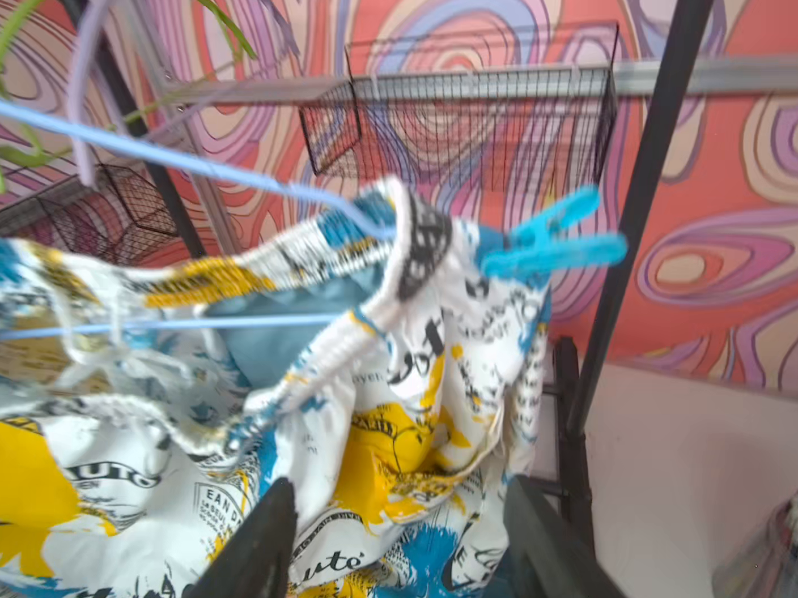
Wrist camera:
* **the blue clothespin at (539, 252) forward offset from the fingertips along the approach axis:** 2.6 inches.
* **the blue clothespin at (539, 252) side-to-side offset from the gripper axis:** Right 2.0 inches.
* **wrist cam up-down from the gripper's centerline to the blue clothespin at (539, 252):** Up 1.4 inches.
